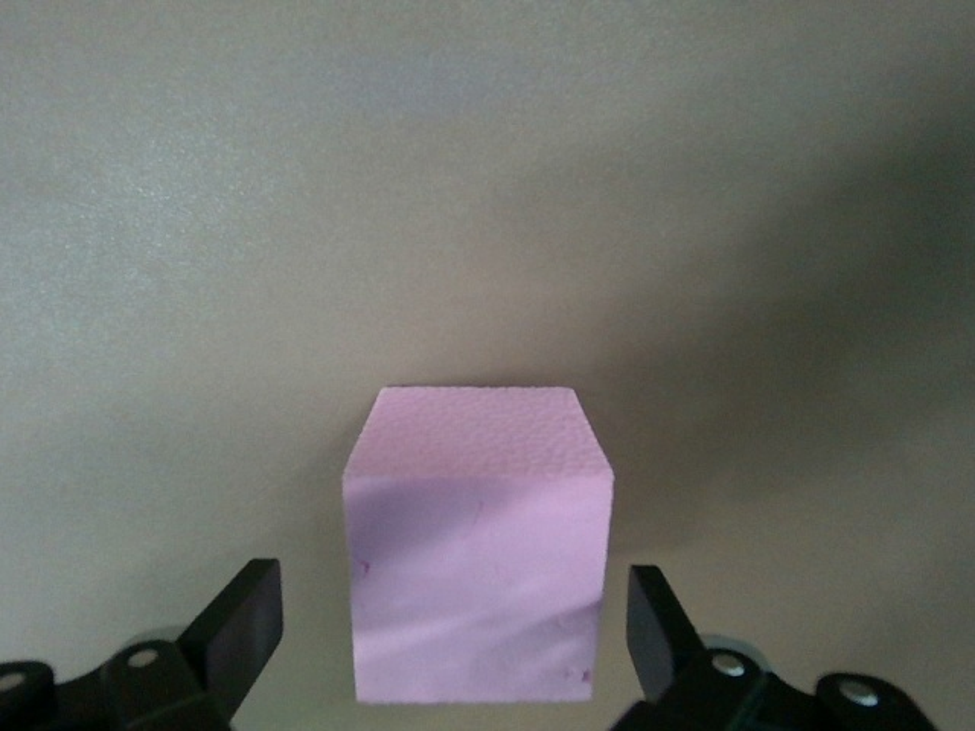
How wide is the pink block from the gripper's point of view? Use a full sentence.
To grasp the pink block, the gripper must open about 57 mm.
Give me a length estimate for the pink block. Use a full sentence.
The span of the pink block along its longest direction is 82 mm.
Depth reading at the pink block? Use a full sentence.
By my estimate, the pink block is 128 mm from the camera.
